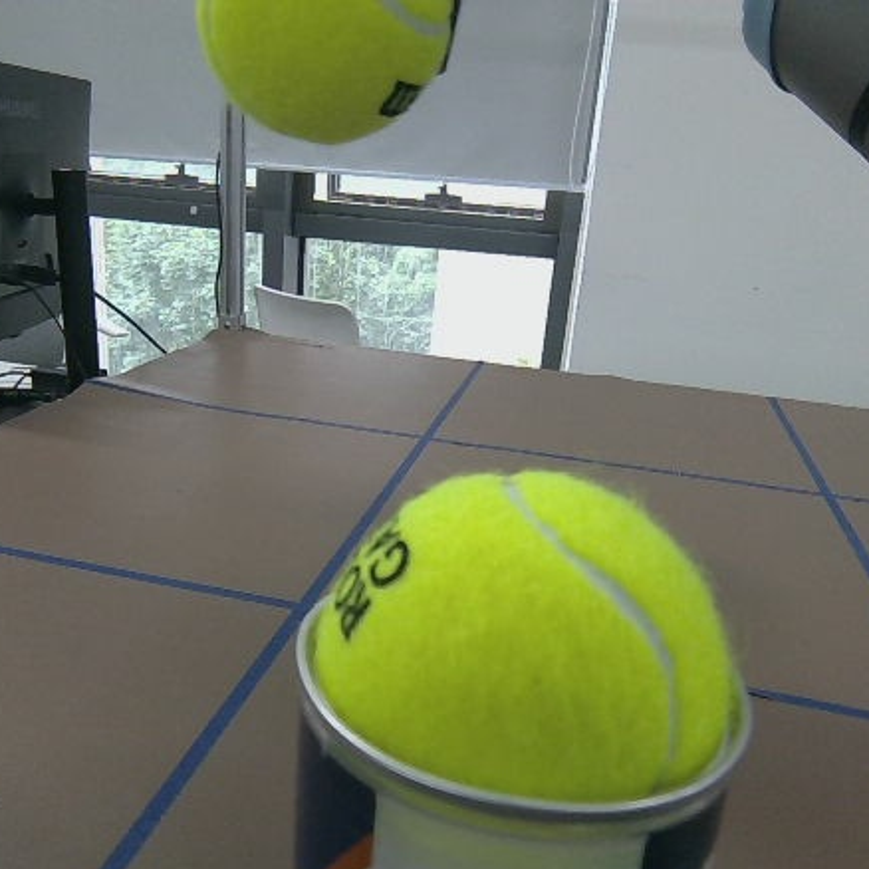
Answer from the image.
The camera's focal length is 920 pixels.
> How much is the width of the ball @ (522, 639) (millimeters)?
65 millimeters
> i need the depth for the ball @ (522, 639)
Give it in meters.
0.13 meters
